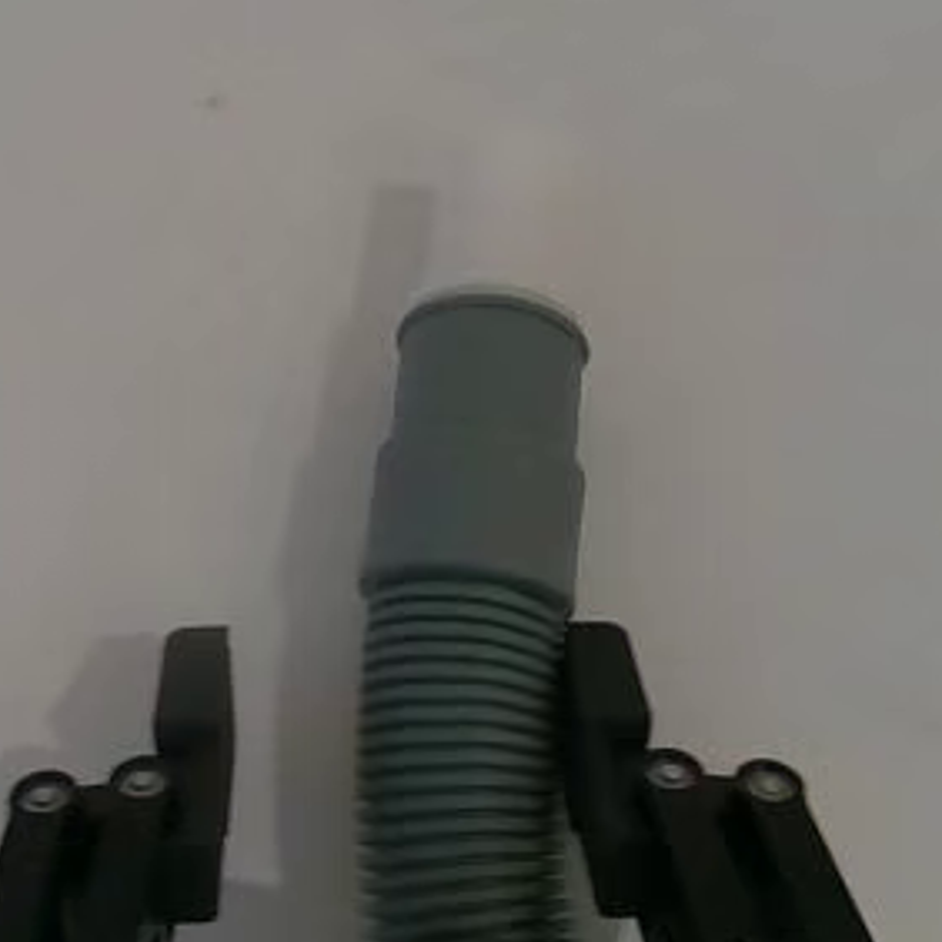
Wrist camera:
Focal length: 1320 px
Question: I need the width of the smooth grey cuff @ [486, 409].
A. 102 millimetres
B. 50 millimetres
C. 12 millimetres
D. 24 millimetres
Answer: D

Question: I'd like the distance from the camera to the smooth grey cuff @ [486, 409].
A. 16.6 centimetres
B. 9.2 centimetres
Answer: A

